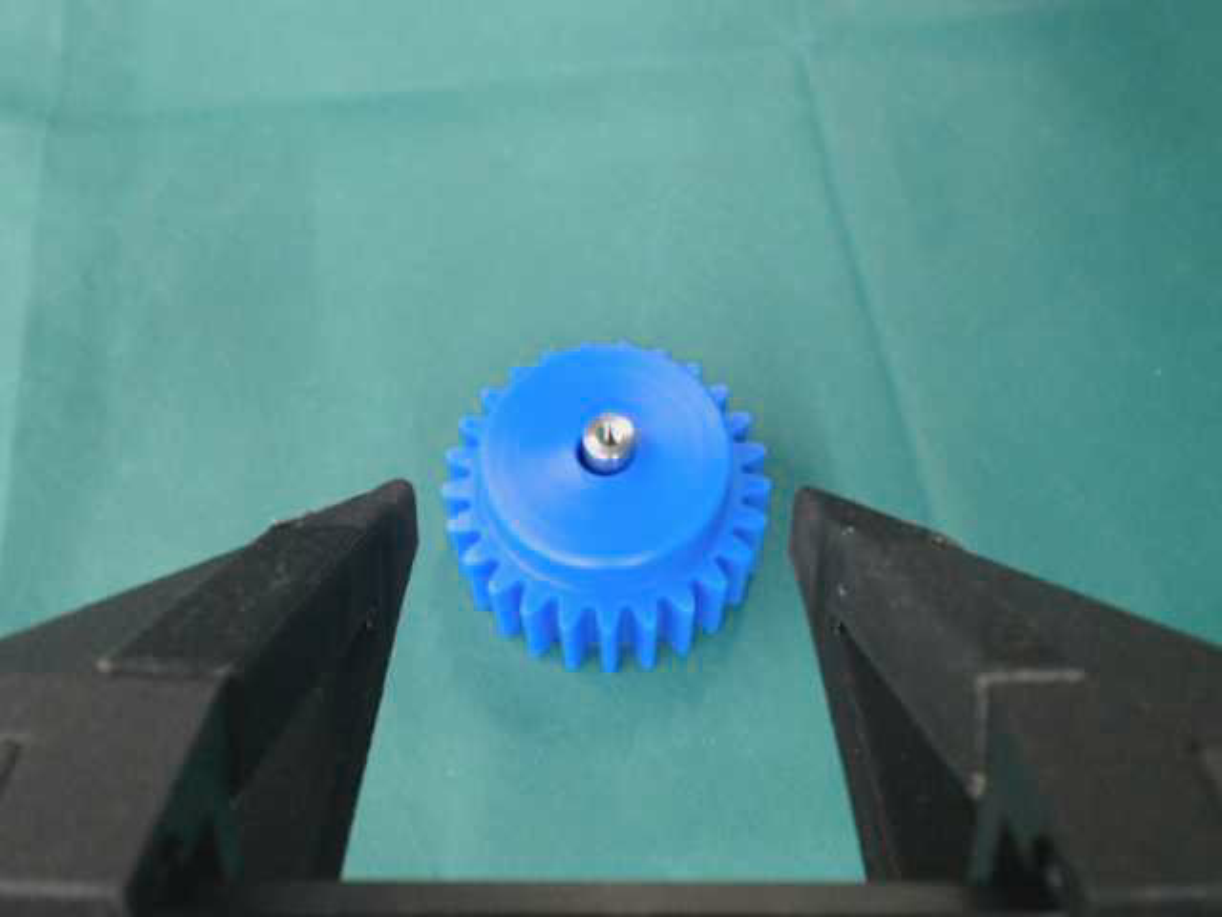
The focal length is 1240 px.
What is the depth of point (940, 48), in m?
0.399
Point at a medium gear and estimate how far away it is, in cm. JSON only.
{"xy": [604, 491], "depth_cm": 28.0}
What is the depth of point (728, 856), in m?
0.286
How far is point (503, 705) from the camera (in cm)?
30.2
